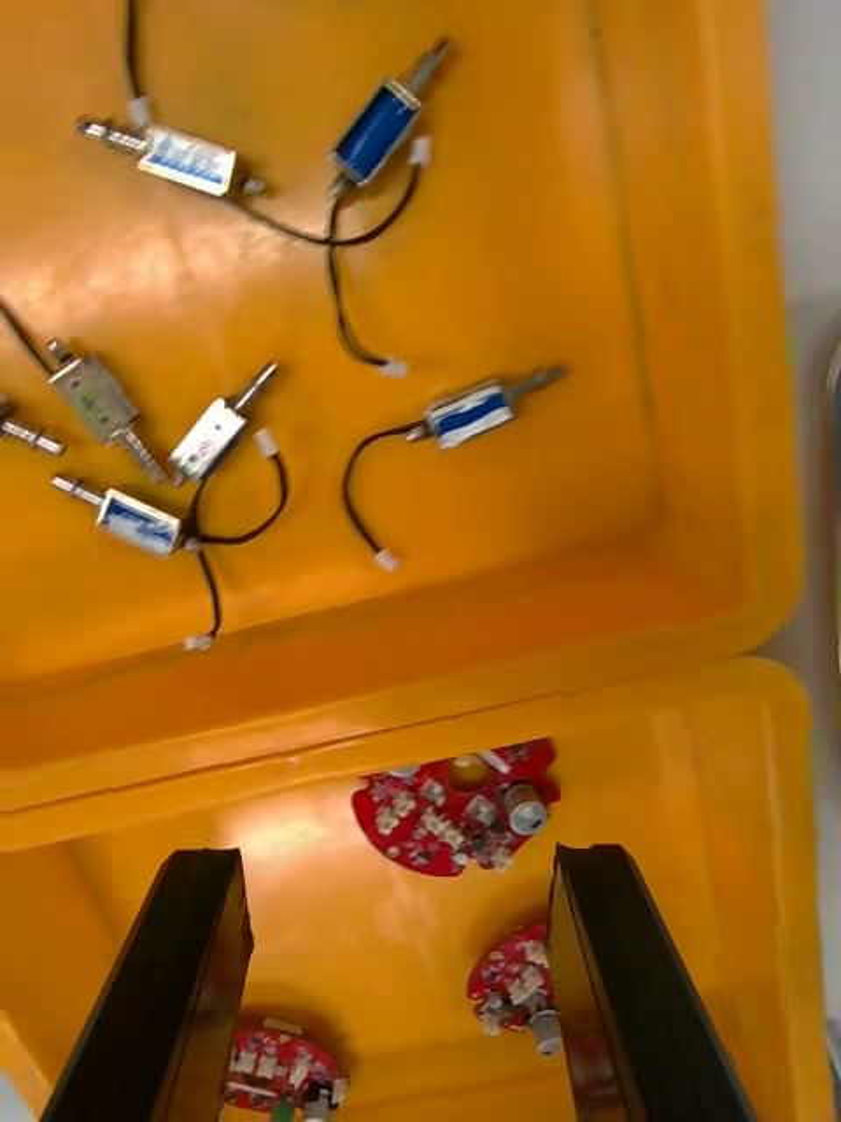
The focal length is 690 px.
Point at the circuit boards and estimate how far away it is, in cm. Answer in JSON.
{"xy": [456, 807], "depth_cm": 30.7}
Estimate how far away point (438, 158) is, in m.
0.23
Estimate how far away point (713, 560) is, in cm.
23.3
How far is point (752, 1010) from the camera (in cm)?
32.0
